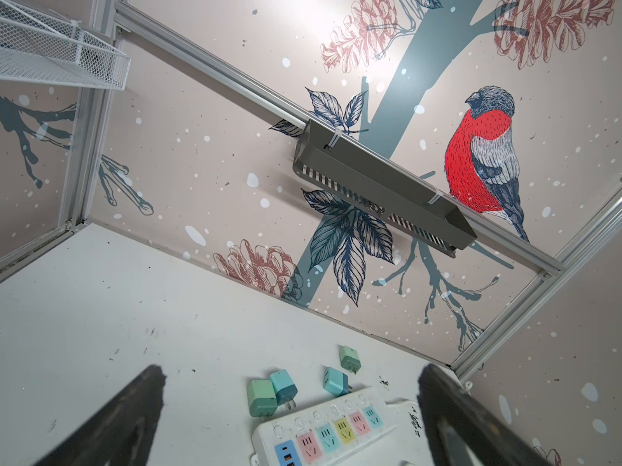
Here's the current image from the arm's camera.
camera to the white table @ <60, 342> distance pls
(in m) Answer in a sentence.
It's 0.355 m away.

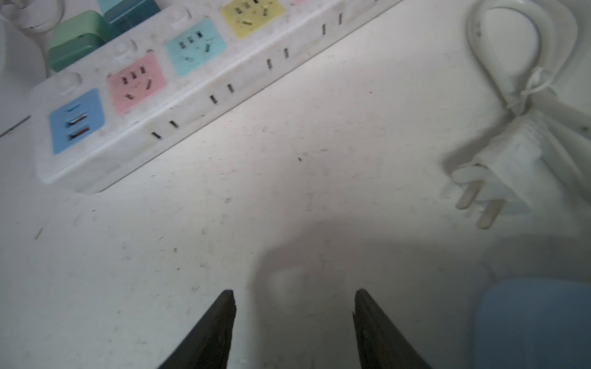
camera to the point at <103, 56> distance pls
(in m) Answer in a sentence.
It's 0.141 m away.

